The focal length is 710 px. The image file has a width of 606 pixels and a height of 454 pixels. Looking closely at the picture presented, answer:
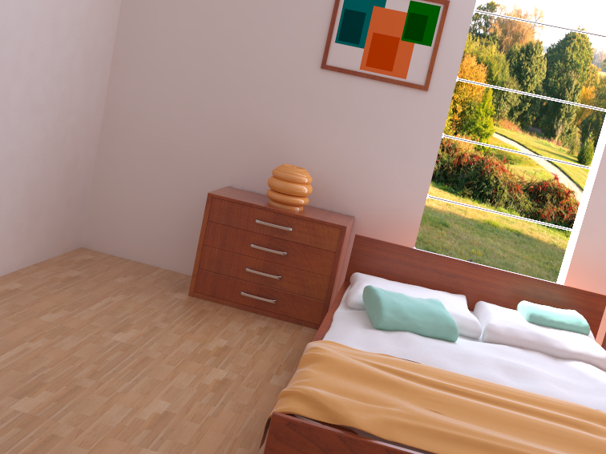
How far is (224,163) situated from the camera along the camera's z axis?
4.41 m

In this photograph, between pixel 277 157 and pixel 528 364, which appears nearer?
pixel 528 364

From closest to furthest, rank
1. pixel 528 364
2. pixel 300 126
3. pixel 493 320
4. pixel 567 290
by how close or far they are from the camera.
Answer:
pixel 528 364 → pixel 493 320 → pixel 567 290 → pixel 300 126

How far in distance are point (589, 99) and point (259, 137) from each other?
3.13m

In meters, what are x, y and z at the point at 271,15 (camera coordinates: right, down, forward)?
(-0.19, -1.26, 4.23)

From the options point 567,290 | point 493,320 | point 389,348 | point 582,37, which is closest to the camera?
point 389,348

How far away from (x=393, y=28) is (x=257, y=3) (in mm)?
824

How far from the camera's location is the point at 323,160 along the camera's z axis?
430 cm

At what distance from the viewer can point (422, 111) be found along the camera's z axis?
4.16m

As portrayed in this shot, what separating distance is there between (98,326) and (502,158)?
13.1 ft

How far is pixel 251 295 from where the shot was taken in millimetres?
4057

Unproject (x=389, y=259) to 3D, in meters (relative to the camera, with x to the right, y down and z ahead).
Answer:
(0.49, 0.19, 4.06)

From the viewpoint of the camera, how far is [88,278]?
4063 mm

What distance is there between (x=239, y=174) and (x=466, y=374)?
6.77 ft

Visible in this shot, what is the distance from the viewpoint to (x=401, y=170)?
4227 millimetres

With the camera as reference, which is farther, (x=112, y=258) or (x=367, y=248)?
(x=112, y=258)

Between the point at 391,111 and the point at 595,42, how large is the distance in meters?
2.66

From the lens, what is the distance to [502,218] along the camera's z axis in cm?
621

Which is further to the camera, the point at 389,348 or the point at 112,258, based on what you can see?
the point at 112,258

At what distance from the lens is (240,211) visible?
13.2ft

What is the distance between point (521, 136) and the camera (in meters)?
6.08

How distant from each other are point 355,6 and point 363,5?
47mm

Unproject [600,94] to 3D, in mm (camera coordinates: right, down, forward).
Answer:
(2470, -1104, 5901)
